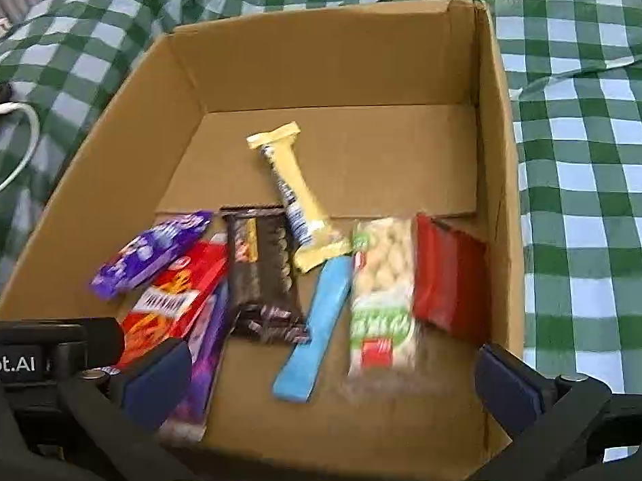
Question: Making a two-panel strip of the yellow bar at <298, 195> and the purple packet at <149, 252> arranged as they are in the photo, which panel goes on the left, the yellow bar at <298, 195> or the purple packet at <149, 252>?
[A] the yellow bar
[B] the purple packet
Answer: [B]

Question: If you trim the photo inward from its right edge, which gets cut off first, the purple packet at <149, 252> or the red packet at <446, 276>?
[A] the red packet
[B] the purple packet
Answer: [A]

